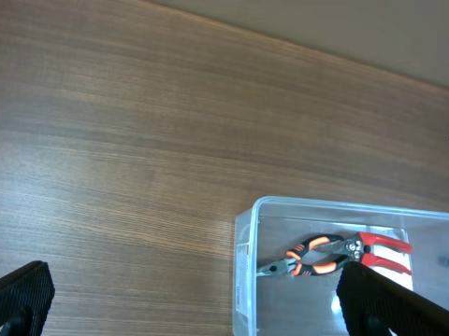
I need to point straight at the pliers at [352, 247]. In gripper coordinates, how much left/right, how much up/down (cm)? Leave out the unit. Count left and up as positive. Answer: (-22.2, -22.3)
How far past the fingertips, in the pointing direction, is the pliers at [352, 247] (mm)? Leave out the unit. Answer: 272
